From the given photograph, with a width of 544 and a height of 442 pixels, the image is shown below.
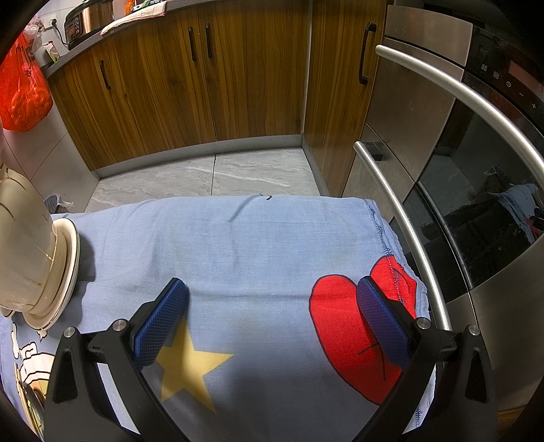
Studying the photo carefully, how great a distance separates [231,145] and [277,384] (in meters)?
0.998

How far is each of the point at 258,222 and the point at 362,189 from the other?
407 mm

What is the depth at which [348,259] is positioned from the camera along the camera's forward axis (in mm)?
119

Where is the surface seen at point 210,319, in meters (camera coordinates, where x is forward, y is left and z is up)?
(0.099, 0.031, -0.051)

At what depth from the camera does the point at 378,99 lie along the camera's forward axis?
1.042 feet

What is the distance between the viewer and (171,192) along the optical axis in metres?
0.870

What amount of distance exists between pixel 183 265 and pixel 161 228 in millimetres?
32

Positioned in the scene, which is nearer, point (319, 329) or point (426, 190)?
point (319, 329)

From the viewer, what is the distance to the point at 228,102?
0.757 metres

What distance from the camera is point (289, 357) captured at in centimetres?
8.8

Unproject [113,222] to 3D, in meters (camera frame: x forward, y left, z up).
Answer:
(0.134, 0.125, 0.001)

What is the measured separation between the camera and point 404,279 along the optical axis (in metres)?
0.108

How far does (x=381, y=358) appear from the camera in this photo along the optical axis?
8.2 cm

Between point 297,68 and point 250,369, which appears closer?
point 250,369

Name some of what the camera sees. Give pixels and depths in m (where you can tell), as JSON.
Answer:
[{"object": "tall holder", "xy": [24, 245]}, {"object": "cloth", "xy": [255, 238], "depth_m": 0.127}]

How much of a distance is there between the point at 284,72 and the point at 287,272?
32.99 inches

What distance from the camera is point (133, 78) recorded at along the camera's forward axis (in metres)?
0.557

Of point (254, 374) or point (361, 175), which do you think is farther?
point (361, 175)
